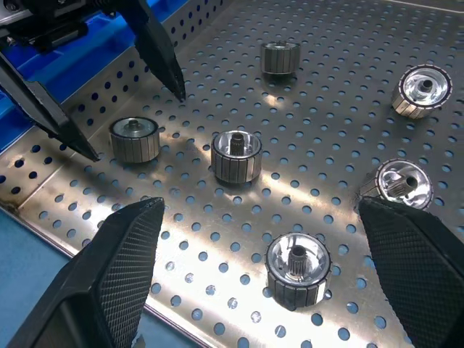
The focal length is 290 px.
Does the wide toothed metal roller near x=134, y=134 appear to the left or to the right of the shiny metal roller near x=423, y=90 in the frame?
Left.

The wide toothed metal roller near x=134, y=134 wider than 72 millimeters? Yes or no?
No.

